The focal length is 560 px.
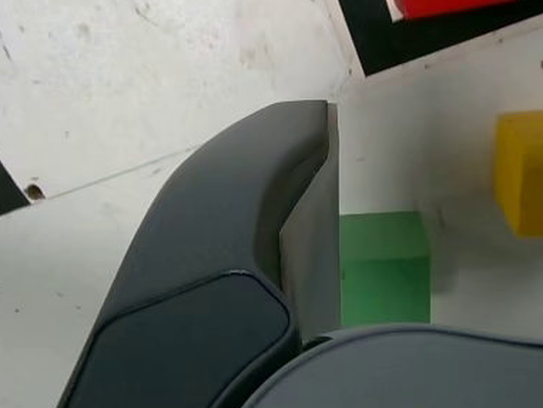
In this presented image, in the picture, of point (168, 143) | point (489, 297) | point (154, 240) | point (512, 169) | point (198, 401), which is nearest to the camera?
point (198, 401)

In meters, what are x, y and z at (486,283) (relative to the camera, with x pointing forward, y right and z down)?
(0.273, 0.108, 0.040)

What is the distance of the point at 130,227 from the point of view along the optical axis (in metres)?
0.278

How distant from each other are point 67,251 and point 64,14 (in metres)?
0.117

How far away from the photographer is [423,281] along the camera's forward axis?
229 mm

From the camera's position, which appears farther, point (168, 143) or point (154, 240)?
point (168, 143)

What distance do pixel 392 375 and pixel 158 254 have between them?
40 millimetres

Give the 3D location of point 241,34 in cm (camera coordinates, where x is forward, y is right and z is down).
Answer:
(22.9, -1.2, -7.0)

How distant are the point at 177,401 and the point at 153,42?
0.642 feet

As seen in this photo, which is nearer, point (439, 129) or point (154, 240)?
point (154, 240)

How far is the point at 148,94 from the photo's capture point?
0.246m

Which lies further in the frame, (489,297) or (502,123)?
(489,297)

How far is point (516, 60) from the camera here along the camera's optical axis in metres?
0.222

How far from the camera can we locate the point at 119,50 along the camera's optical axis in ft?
0.780

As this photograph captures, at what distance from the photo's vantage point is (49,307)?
306mm

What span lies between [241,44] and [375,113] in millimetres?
64

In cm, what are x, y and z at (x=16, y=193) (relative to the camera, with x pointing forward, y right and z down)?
(27.5, -12.1, -0.5)

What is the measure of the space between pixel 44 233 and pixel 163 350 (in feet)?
0.771

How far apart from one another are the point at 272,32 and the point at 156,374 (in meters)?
0.184

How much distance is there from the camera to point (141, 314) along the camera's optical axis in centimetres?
7.6

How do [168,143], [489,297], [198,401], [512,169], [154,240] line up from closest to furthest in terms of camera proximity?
1. [198,401]
2. [154,240]
3. [512,169]
4. [168,143]
5. [489,297]

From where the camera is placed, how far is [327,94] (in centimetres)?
23.7

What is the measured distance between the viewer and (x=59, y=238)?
0.285 metres
